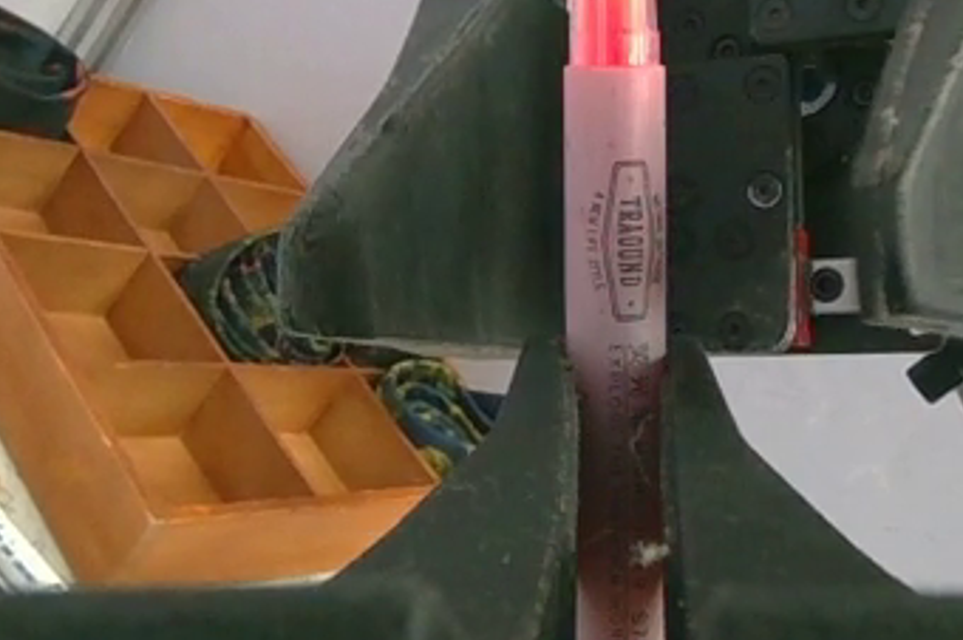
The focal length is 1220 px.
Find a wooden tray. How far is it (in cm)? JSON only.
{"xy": [216, 471], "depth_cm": 56.2}
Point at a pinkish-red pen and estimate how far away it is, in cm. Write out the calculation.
Position in the image: (616, 278)
Edge pixels: (568, 301), (664, 301)
Span in the image = 664 - 568 = 96 px
Physical span ≈ 1.0 cm
Depth = focal length · physical span / span in the image = 1220 · 1.0 / 96 = 12.7 cm
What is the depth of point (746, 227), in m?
0.201
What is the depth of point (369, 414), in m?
0.626
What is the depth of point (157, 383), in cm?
54.7
